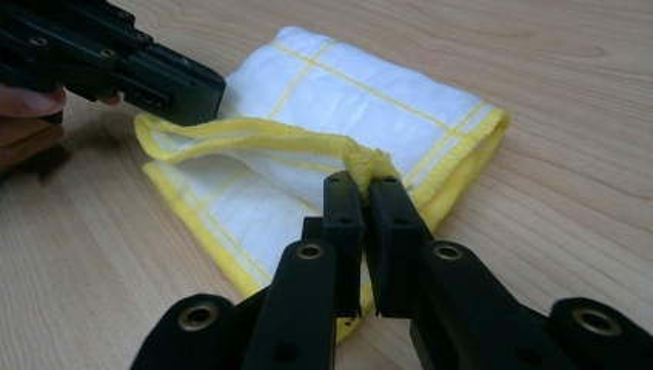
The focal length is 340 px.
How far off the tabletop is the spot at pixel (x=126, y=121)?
0 mm

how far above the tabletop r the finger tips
39 mm

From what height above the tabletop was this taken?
132 mm

